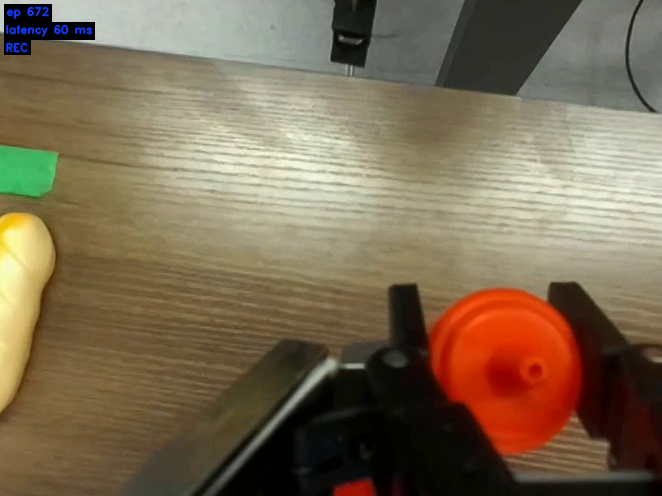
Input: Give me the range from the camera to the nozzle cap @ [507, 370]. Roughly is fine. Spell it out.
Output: Five inches.
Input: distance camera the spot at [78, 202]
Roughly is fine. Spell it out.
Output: Thirteen inches.
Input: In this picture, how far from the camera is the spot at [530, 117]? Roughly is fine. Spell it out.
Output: Thirteen inches.
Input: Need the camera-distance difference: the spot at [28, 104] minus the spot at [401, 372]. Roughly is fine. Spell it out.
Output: Nine inches.
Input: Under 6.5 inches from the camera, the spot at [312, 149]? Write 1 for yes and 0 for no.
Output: 0
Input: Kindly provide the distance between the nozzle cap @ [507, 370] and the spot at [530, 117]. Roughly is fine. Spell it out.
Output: Ten inches.
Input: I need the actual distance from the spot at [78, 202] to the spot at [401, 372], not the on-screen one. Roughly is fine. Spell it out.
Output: Ten inches.
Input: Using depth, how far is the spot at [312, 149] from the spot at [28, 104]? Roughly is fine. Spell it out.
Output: Six inches.
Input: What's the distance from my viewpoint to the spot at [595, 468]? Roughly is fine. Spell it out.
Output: Four inches.
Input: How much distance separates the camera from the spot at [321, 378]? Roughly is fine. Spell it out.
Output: Five inches.
